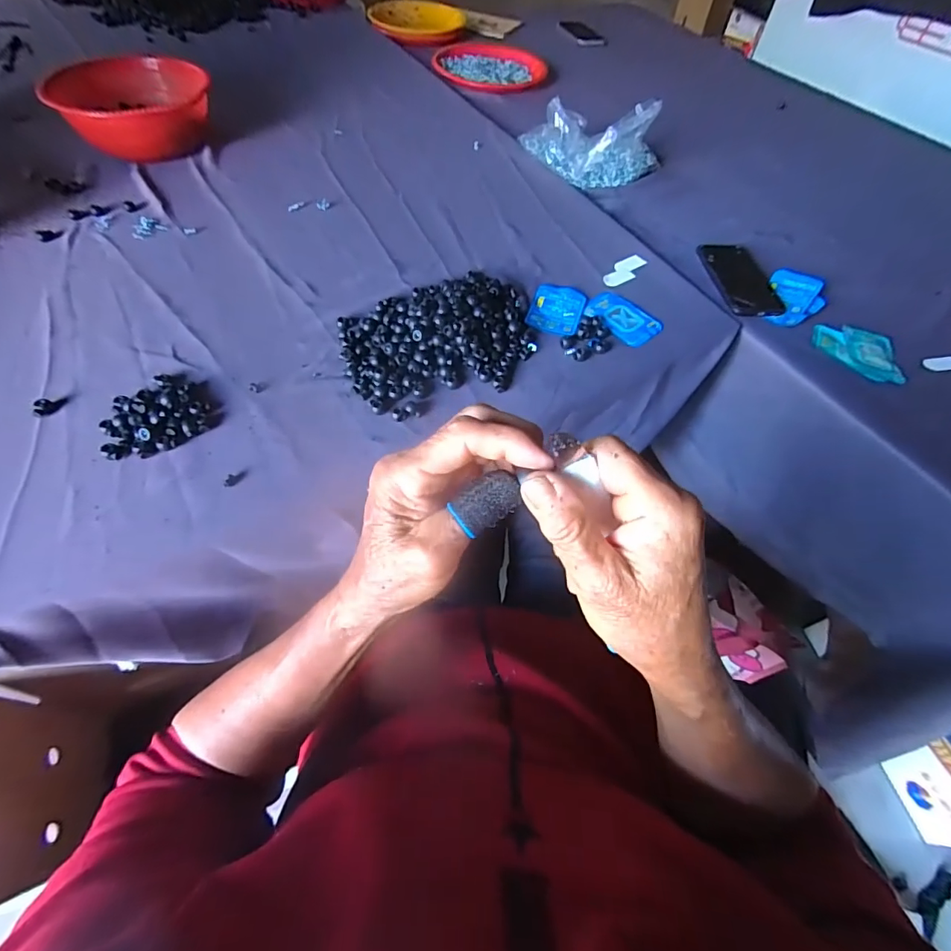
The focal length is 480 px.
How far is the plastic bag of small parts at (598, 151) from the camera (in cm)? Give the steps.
Endpoints: (520, 142), (649, 146)
Physical size ≈ 22.2 cm
Apparent size = √((649 − 520)² + (146 − 142)²) = 129 px
Distance from the camera = focal length × physical size ÷ apparent size = 480 × 22.2 ÷ 129 = 82.6 cm
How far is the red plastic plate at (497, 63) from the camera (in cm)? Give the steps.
Endpoints: (430, 62), (549, 72)
Physical size ≈ 27.7 cm
Apparent size = √((549 − 430)² + (72 − 62)²) = 119 px
Distance from the camera = focal length × physical size ÷ apparent size = 480 × 27.7 ÷ 119 = 111.7 cm
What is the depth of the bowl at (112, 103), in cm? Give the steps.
Endpoints: (36, 95), (209, 95)
Physical size ≈ 29.0 cm
Apparent size = 209 − 36 = 173 px
Distance from the camera = focal length × physical size ÷ apparent size = 480 × 29.0 ÷ 173 = 80.5 cm
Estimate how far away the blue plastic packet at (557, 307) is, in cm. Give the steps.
Endpoints: (532, 300), (581, 318)
Physical size ≈ 6.9 cm
Apparent size = √((581 − 532)² + (318 − 300)²) = 52 px
Distance from the camera = focal length × physical size ÷ apparent size = 480 × 6.9 ÷ 52 = 63.7 cm
